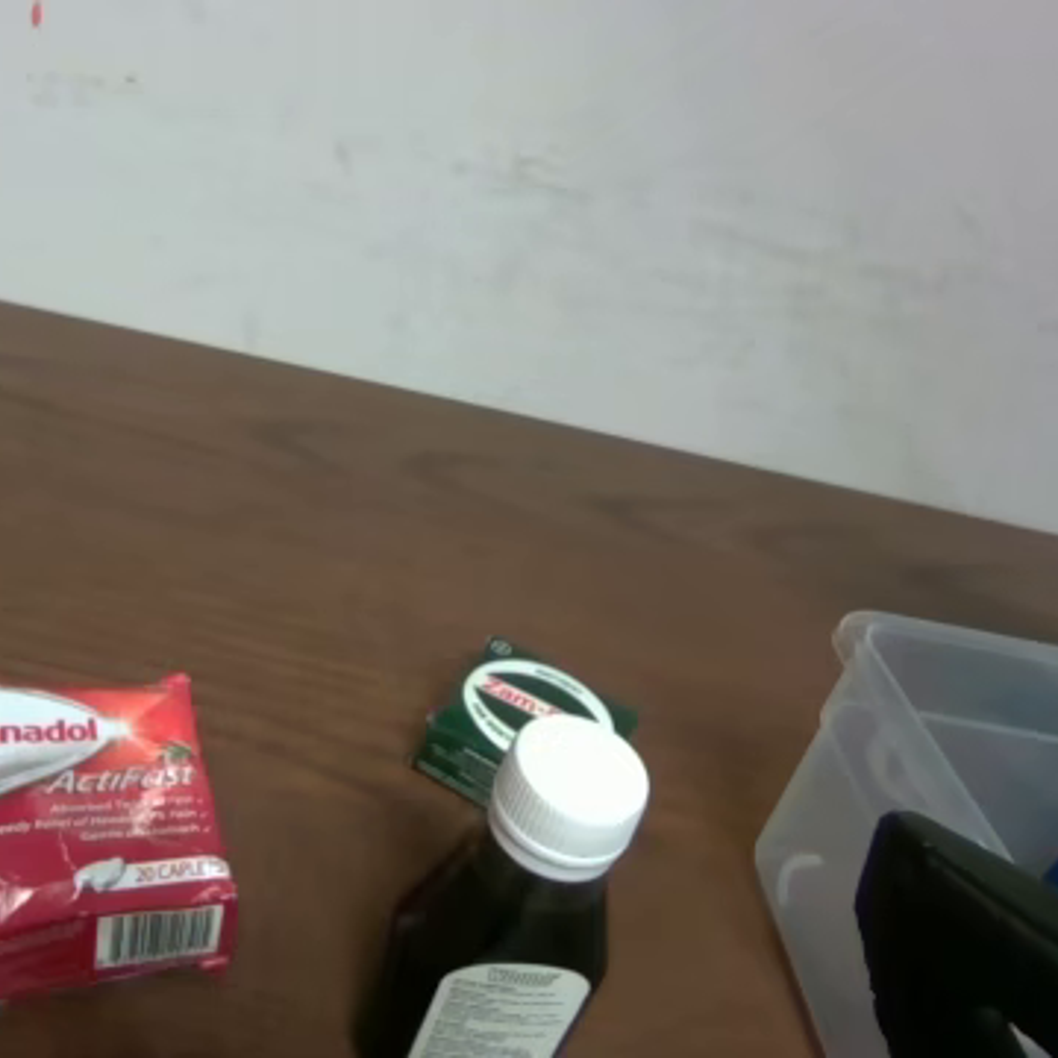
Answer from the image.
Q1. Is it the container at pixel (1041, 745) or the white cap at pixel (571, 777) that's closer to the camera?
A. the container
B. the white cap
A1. B

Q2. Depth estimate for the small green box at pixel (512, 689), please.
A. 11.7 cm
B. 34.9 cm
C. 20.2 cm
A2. B

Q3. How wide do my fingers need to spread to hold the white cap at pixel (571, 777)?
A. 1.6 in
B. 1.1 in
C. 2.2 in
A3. B

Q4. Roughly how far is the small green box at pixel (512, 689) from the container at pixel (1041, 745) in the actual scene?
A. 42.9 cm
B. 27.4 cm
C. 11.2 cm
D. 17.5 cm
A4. D

